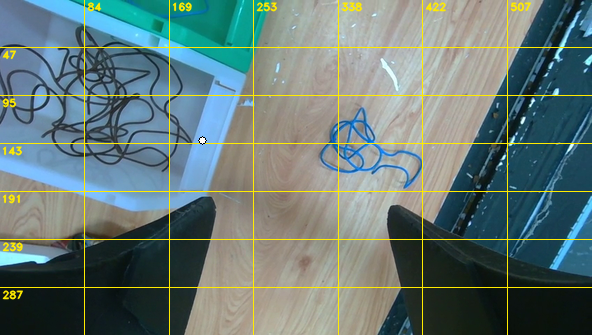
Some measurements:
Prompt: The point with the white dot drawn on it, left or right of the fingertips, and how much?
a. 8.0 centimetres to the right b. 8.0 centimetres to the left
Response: b. 8.0 centimetres to the left

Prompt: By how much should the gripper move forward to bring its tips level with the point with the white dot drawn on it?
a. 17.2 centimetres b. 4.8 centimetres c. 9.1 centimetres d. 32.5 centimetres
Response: c. 9.1 centimetres

